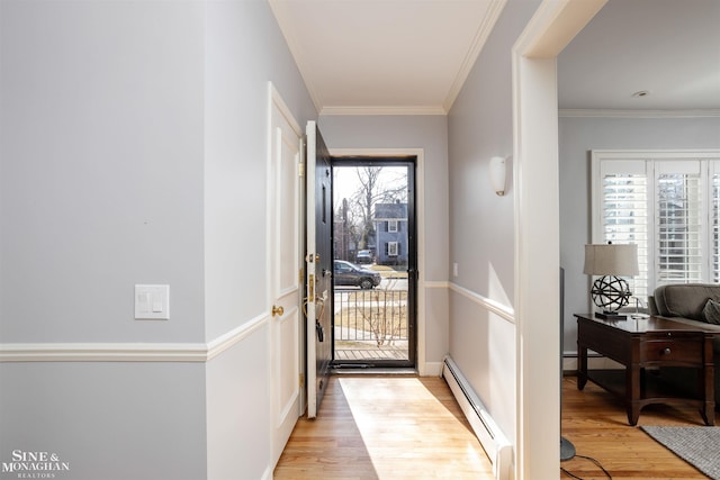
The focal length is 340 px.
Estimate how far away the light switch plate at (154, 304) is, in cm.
114.6
